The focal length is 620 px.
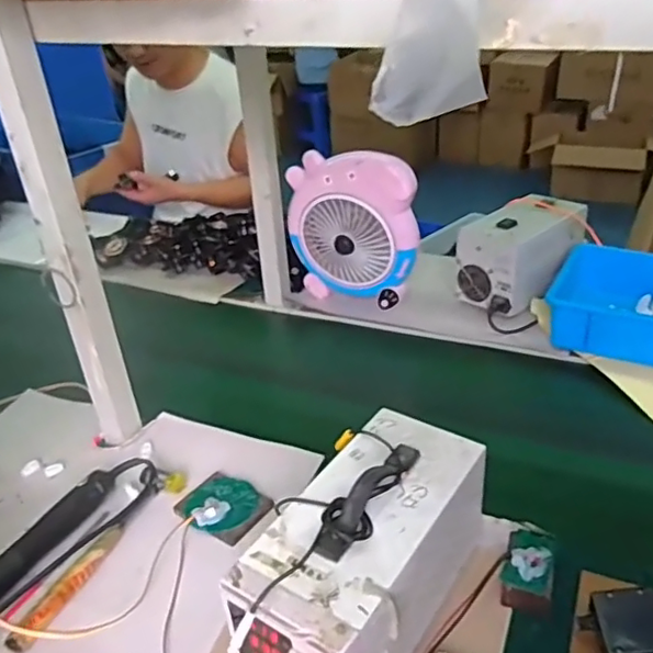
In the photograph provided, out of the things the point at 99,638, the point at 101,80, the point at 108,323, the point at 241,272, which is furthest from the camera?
the point at 101,80

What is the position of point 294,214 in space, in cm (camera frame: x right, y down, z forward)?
(-5.5, -20.0, 112.3)

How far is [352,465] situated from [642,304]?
0.665 meters

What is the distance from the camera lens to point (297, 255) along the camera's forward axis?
1148 millimetres

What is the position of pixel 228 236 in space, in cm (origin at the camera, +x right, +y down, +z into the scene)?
(-20.5, -19.0, 134.2)

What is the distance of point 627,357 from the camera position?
37.98 inches

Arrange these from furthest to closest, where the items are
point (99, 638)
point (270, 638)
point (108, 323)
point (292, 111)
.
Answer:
point (292, 111) → point (108, 323) → point (99, 638) → point (270, 638)

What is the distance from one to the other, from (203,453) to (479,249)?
0.586 m

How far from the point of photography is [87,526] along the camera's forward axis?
761 mm

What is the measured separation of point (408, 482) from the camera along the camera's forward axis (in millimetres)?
592

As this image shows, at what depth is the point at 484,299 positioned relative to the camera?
1093mm

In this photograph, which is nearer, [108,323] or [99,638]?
[99,638]

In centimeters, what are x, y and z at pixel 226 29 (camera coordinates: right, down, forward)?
(-8.9, -26.7, 57.0)

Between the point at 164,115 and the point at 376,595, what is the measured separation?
1.462m

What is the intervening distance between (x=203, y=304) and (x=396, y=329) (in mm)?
388

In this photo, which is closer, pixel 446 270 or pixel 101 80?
pixel 446 270

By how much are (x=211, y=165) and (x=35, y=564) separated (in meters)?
1.202

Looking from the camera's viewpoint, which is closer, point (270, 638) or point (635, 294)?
point (270, 638)

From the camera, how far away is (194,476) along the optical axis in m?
0.819

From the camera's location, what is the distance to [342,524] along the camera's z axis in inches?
21.41

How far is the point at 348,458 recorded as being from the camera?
62.6 cm

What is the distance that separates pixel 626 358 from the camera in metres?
0.965

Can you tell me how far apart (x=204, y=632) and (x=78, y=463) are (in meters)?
0.325
